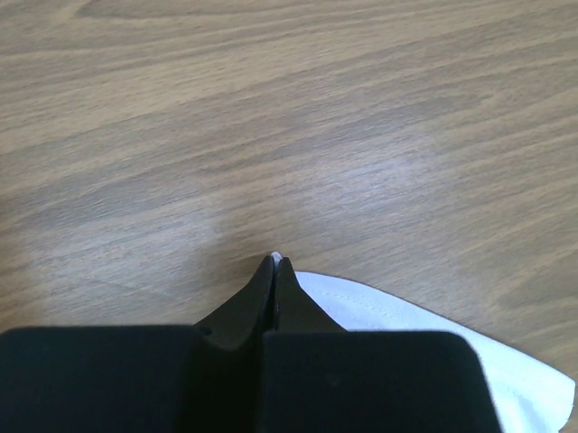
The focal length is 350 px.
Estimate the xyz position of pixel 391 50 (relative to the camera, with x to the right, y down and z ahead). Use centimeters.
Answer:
(4.4, -7.4, 15.3)

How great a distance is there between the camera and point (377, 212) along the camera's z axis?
0.157 m

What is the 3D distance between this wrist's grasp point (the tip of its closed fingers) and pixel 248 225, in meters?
0.020

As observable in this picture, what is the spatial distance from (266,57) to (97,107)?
0.072 metres

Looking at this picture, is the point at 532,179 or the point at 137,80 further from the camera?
the point at 532,179

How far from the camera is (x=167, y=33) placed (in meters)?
0.142

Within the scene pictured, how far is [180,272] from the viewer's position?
0.149 metres

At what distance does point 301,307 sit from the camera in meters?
0.091

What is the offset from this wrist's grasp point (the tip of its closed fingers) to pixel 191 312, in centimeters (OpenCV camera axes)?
(-3.6, 2.0, 0.1)

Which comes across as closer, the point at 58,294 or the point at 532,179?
the point at 58,294

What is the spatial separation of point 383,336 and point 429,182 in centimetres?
13.9

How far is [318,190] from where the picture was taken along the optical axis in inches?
6.03

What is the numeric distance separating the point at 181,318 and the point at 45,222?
0.221 ft

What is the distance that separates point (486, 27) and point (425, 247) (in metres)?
0.103

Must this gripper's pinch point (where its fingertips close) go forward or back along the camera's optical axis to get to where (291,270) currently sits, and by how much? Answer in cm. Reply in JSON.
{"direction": "back", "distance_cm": 2.1}

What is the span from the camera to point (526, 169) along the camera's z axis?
6.43 inches

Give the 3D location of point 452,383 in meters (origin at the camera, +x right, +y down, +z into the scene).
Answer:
(0.014, 0.014, 0.030)

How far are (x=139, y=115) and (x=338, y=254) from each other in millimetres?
102

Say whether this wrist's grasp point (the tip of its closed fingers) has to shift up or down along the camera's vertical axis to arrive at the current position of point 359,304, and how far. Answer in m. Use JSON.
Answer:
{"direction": "down", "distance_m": 0.019}

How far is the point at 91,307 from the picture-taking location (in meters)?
0.146

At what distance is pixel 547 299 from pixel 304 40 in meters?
0.166

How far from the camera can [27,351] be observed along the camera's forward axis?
32 millimetres

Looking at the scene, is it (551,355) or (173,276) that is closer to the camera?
(173,276)

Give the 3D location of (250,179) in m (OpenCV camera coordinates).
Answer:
(-0.017, -0.017, 0.150)

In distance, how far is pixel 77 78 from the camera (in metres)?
0.140
